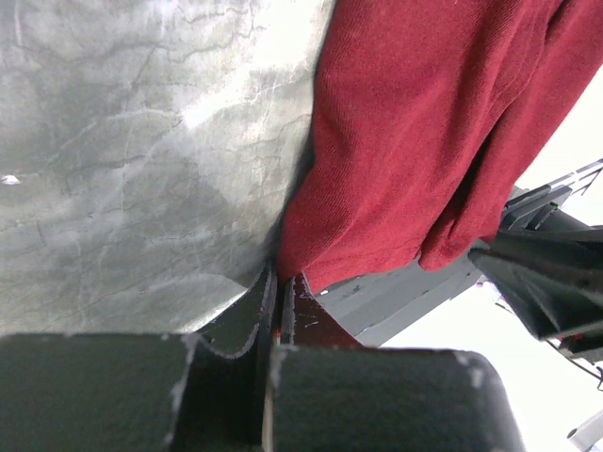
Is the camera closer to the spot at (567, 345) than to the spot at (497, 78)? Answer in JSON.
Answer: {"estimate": false}
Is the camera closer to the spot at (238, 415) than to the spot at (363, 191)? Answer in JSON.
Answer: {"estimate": true}
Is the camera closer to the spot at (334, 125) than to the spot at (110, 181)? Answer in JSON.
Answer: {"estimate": false}
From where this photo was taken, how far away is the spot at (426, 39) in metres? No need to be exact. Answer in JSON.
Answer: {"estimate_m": 0.12}
